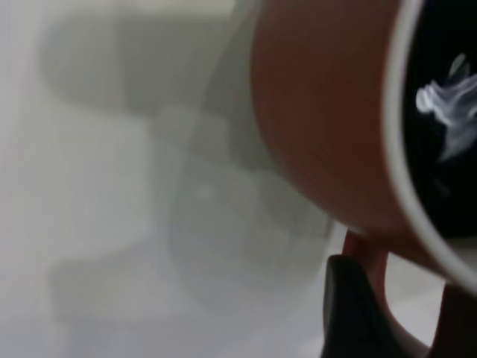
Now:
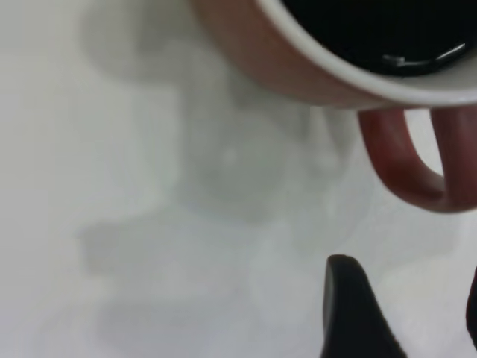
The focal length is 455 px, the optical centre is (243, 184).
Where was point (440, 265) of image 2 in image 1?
out of view
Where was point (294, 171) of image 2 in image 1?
out of view
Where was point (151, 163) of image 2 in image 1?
out of view
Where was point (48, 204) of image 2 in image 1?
out of view
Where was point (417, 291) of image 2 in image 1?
out of view
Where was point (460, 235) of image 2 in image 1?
out of view
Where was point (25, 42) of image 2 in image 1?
out of view
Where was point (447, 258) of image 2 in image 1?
out of view
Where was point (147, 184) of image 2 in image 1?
out of view
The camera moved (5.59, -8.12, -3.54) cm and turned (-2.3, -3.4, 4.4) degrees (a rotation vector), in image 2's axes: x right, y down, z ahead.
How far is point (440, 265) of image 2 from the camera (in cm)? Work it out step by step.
Same point in image 1: out of view, so can't triangulate
Depth ≈ 21.4 cm
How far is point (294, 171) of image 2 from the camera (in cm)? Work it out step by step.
Same point in image 1: out of view, so can't triangulate
Depth ≈ 19.2 cm
